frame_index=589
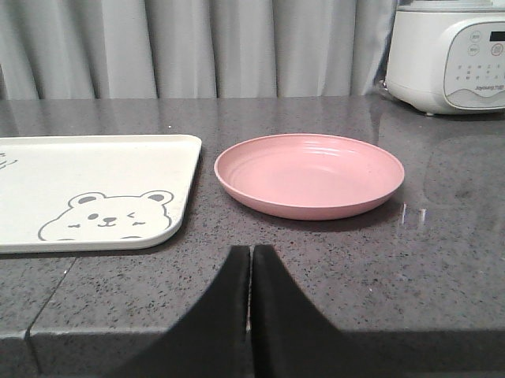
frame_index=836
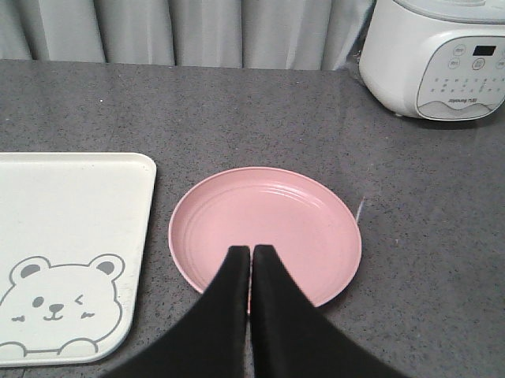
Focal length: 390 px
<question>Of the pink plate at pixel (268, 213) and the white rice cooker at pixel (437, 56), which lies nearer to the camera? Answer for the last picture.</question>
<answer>The pink plate</answer>
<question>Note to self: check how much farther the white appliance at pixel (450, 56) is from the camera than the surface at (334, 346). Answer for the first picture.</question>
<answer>52.9 cm</answer>
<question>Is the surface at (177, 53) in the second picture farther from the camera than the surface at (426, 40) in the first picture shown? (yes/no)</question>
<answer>Yes</answer>
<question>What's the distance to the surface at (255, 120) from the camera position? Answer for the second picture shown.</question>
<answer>61.8 cm</answer>
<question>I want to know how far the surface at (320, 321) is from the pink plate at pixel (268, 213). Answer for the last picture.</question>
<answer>37.4 cm</answer>
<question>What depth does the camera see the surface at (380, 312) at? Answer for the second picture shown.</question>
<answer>37.4 cm</answer>
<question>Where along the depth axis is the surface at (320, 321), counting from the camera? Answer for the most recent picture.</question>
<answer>7.8 cm</answer>
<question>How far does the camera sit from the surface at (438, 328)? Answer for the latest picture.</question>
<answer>36.6 cm</answer>
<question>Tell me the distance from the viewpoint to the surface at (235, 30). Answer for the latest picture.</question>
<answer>71.1 cm</answer>
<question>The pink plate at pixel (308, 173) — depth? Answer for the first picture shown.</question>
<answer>44.8 cm</answer>
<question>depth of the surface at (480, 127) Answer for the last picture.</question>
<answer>64.2 cm</answer>
